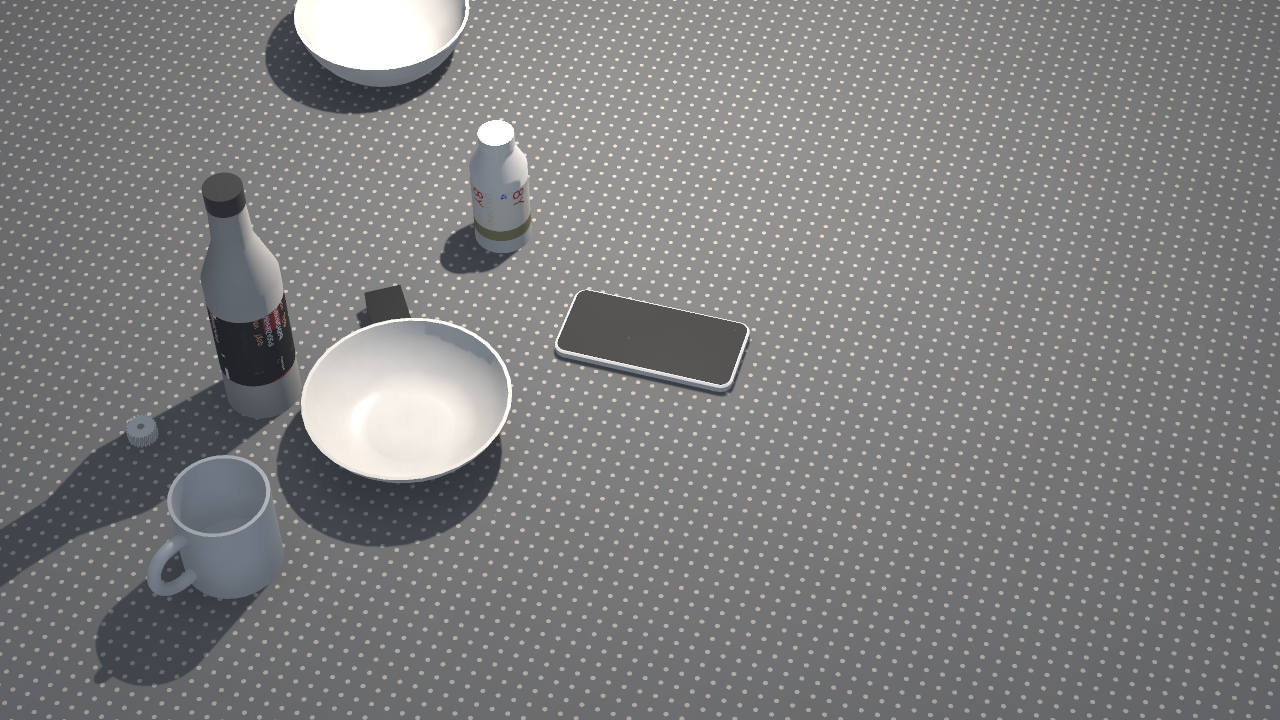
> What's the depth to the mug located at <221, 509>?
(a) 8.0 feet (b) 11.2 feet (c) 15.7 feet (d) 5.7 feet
(d) 5.7 feet
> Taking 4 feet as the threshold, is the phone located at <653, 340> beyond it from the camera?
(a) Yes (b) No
(a) Yes
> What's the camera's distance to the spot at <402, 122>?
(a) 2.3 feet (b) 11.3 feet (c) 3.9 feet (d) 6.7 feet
(d) 6.7 feet
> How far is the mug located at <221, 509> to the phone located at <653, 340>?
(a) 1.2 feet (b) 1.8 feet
(a) 1.2 feet
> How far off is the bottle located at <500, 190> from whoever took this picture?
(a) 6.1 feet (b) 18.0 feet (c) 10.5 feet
(a) 6.1 feet
